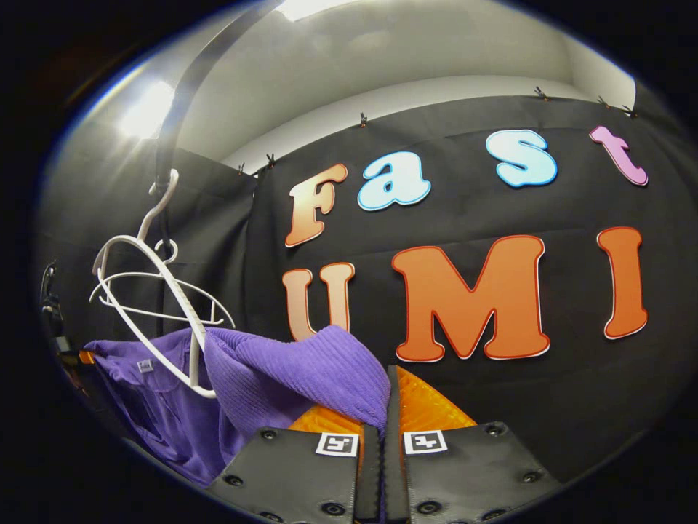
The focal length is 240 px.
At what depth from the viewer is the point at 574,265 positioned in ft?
1.119

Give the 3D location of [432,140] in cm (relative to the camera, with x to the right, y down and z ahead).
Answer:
(27.4, -48.1, 66.4)

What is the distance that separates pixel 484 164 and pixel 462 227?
0.808ft

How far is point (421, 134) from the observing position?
0.703m

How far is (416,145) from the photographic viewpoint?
69.4 centimetres

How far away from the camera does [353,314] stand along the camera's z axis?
2.148 ft

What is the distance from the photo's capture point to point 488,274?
1.529 feet

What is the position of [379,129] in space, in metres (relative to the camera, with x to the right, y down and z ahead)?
(0.109, -0.633, 0.834)

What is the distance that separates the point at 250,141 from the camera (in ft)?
8.211

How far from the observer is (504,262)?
448mm

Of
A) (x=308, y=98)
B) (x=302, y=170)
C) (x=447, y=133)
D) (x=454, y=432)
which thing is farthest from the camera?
(x=308, y=98)

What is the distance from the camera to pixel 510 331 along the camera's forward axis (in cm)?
40.8

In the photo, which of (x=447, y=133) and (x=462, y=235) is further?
(x=447, y=133)

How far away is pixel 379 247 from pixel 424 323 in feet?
0.879

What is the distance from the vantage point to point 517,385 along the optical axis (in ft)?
1.203

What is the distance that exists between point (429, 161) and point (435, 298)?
0.480 m

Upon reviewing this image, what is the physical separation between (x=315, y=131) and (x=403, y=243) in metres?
1.973

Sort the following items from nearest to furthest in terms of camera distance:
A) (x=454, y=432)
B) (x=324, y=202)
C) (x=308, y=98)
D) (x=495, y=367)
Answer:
(x=454, y=432), (x=495, y=367), (x=324, y=202), (x=308, y=98)

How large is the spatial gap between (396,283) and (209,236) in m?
0.908

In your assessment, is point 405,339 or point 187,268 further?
point 187,268

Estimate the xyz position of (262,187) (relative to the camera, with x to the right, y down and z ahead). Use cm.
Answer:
(-49.9, -47.3, 119.4)

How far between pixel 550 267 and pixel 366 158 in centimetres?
73.6

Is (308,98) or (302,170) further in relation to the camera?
(308,98)
